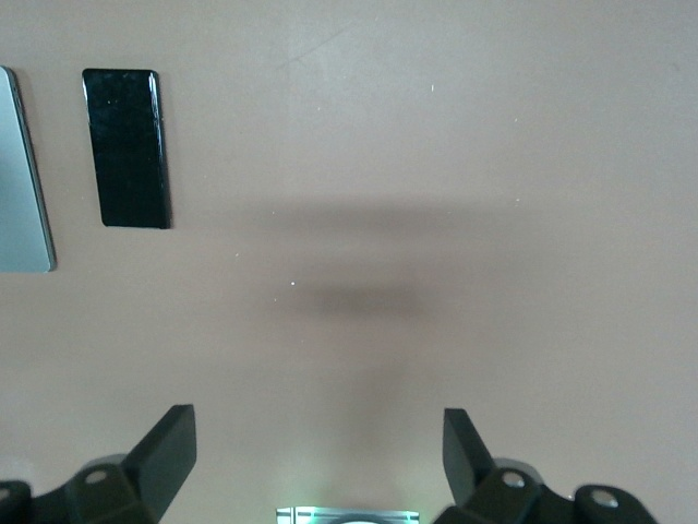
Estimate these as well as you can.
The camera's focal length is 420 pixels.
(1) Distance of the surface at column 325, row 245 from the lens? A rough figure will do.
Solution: 46 centimetres
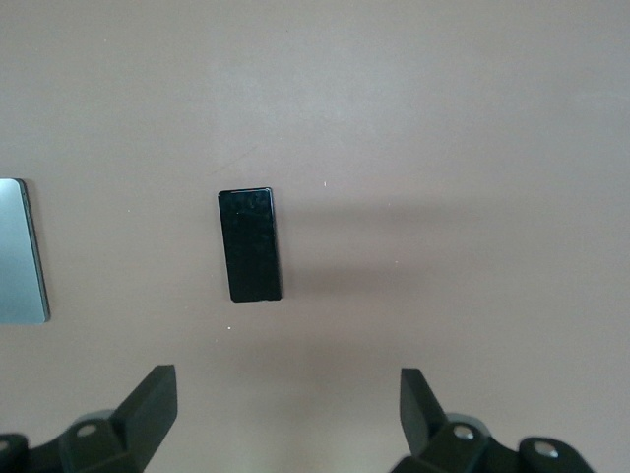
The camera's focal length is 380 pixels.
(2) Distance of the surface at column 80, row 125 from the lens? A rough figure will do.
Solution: 50 centimetres
